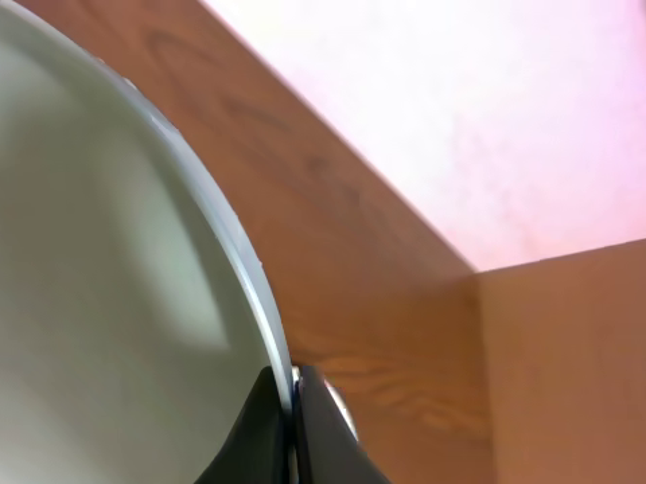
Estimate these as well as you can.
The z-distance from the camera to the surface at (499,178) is 0.708 m.
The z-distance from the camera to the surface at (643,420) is 0.726 m.
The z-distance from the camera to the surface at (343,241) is 0.590 m.
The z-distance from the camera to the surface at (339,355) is 0.516 m.
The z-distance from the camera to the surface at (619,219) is 0.782 m.
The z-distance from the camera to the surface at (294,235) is 0.506 m.
